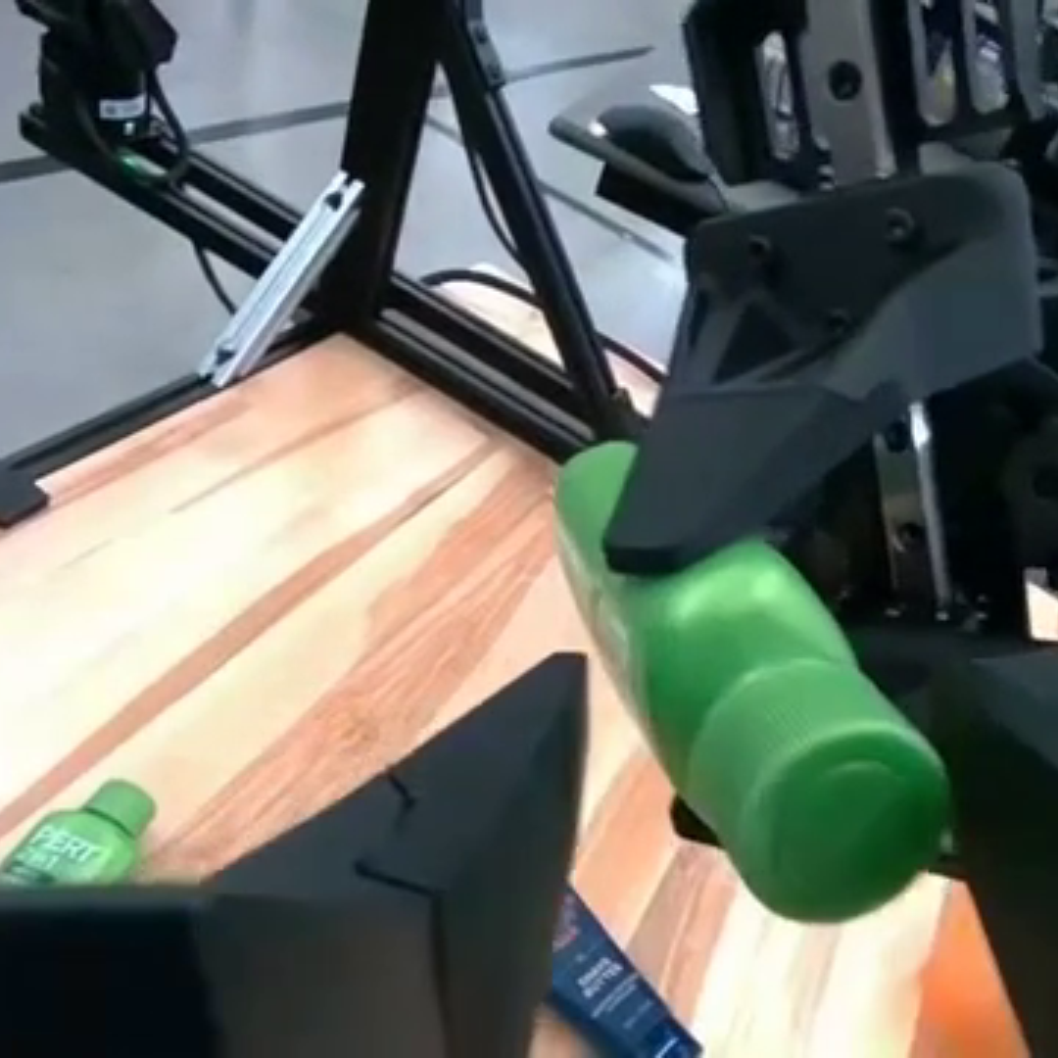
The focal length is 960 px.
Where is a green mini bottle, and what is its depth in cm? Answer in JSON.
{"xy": [803, 768], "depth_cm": 8.8}
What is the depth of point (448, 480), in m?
0.587
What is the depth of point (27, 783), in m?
0.368
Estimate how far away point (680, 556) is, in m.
0.114
